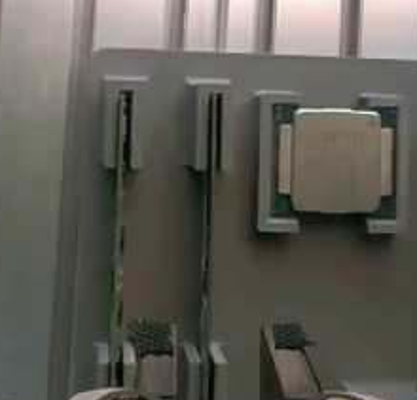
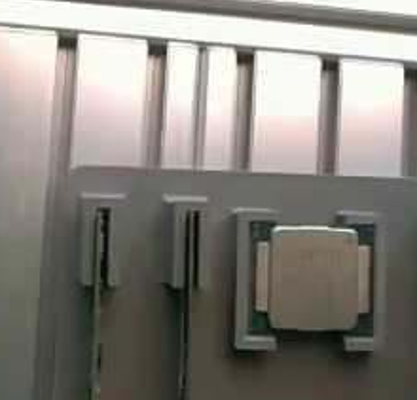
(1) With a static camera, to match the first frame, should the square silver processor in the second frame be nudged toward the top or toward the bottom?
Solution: toward the top
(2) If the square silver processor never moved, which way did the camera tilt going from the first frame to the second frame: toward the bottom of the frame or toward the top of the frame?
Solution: toward the top of the frame
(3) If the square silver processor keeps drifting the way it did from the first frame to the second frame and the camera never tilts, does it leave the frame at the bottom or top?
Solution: bottom
